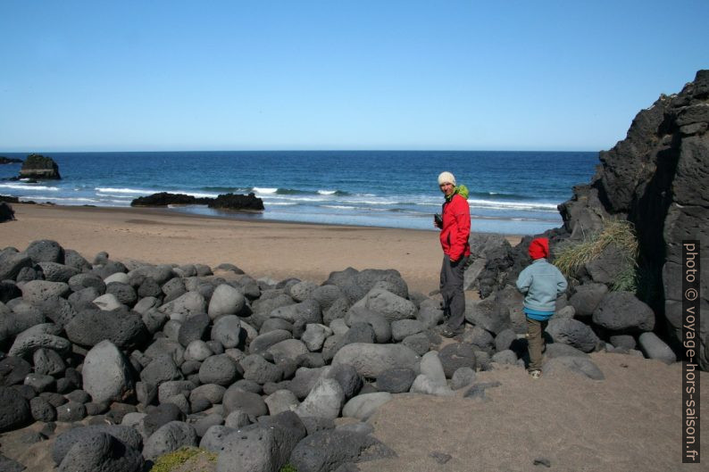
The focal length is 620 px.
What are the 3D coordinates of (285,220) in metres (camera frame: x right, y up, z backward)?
(-3.35, 0.74, -29.84)

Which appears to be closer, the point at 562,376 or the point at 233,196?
the point at 562,376

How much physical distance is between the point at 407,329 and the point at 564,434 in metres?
3.16

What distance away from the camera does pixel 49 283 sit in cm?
955

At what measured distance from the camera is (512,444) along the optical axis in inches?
215

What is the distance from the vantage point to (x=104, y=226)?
23453 millimetres

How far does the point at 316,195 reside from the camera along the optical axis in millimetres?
46844

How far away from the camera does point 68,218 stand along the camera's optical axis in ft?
87.2

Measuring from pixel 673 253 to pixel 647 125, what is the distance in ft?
11.5

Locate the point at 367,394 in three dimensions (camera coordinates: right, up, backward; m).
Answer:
(0.14, -1.71, -6.63)

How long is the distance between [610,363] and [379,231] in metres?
16.9

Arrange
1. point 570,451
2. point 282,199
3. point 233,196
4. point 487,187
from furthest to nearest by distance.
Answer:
point 487,187
point 282,199
point 233,196
point 570,451

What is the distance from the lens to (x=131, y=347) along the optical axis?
827cm

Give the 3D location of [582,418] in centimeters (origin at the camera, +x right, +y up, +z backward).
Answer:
(222, -177, -598)

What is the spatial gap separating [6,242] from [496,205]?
92.0 feet

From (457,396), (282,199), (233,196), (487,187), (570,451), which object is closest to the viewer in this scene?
(570,451)

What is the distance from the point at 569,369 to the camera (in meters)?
7.07

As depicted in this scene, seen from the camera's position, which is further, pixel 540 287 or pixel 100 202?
pixel 100 202

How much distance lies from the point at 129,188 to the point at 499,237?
47.9m

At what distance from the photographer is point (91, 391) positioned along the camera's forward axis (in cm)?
723

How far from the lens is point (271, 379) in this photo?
766cm

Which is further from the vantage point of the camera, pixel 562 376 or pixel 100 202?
pixel 100 202

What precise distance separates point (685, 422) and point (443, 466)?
257cm
